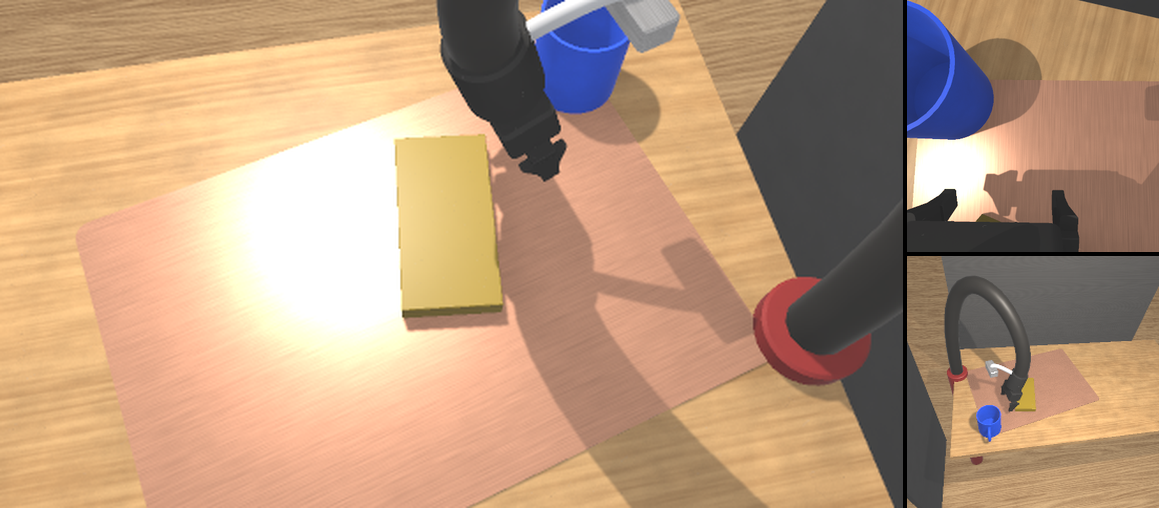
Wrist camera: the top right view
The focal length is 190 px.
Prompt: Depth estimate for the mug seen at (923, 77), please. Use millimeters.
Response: About 207 millimeters.

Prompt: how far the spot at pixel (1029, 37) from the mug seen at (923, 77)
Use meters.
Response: Close to 0.121 meters.

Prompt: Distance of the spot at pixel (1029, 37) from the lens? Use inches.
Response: The depth is 8.3 inches.

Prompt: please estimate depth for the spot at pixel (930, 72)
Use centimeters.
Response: I'd say 20.8 centimeters.

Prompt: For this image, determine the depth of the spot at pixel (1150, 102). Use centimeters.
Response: I'd estimate 19.6 centimeters.

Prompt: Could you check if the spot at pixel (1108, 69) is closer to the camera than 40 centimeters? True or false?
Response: true

